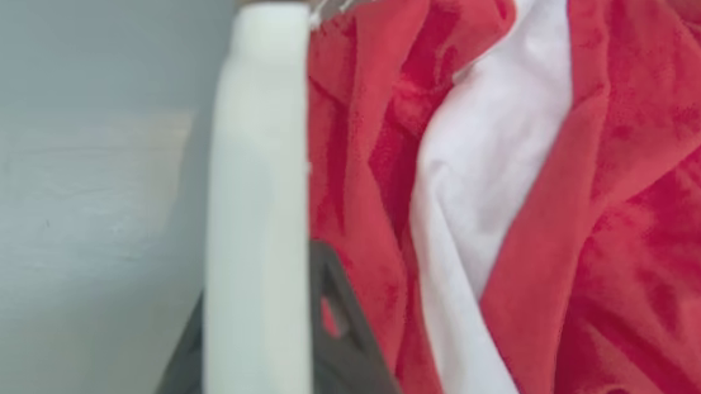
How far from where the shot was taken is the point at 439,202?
13.4 cm

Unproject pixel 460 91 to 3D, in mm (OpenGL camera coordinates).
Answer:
(23, 22, -138)

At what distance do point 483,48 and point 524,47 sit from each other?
0.012 m

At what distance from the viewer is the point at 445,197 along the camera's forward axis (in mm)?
135

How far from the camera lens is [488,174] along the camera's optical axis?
5.54 inches

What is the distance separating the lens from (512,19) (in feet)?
0.452

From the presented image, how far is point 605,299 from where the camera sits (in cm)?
14.9

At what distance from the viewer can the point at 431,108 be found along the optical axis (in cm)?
13.9

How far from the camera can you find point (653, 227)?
0.529ft

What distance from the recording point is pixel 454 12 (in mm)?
131

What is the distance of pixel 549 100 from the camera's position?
148 millimetres

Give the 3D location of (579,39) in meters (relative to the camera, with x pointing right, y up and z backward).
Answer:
(0.052, 0.036, -0.151)

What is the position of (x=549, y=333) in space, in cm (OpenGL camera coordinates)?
(4.3, -3.0, -13.7)
